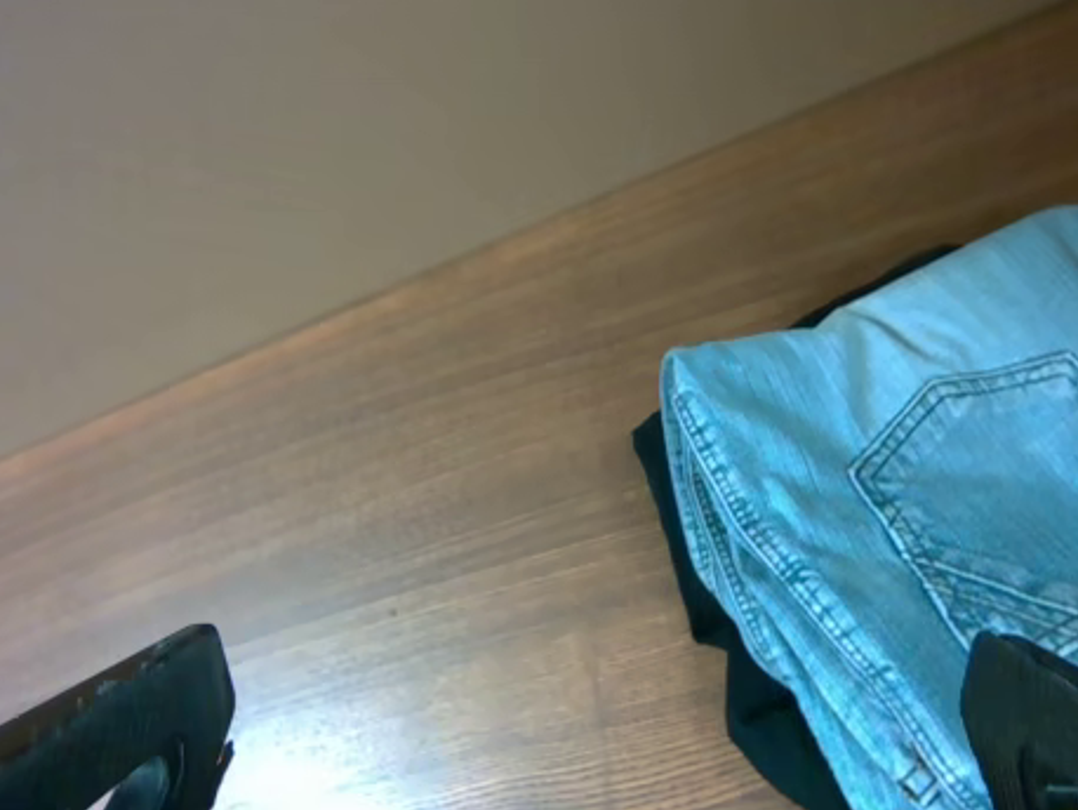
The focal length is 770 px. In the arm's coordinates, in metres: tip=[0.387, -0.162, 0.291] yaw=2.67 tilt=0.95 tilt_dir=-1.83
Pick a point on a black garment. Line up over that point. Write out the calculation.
Black garment: at (775, 695)
Spot straight below the gripper: (794, 756)
Error right in the picture ≈ -0.005 m
Error up in the picture ≈ 0.022 m
Picture right, in the arm's axes = (cos(yaw), sin(yaw)) = (cos(2.67), sin(2.67)) = (-0.891, 0.454)
Picture up, in the arm's axes = (-sin(yaw), cos(yaw)) = (-0.454, -0.891)
Move = error right × picture right + error up × picture up = -0.005 × (-0.891, 0.454) + 0.022 × (-0.454, -0.891) = (-0.006, -0.022) m
Target = tip + move = (0.387, -0.162) + (-0.006, -0.022) = (0.381, -0.184) m
Distance to move = √((-0.006)² + (-0.022)²) = 0.023 m
Lined up before the move (within 0.02 m)? 0.023 ≥ 0.02, so no
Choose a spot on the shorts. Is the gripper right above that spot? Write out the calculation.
Shorts: at (999, 469)
Spot straight below the gripper: (794, 756)
Error right in the picture ≈ 0.099 m
Error up in the picture ≈ 0.109 m
Picture right, in the arm's axes = (cos(yaw), sin(yaw)) = (cos(2.67), sin(2.67)) = (-0.891, 0.454)
Picture up, in the arm's axes = (-sin(yaw), cos(yaw)) = (-0.454, -0.891)
Move = error right × picture right + error up × picture up = 0.099 × (-0.891, 0.454) + 0.109 × (-0.454, -0.891) = (-0.138, -0.052) m
Target = tip + move = (0.387, -0.162) + (-0.138, -0.052) = (0.249, -0.214) m
Distance to move = √((-0.138)² + (-0.052)²) = 0.147 m
Lined up (within 0.02 m)? 0.147 ≥ 0.02, so no
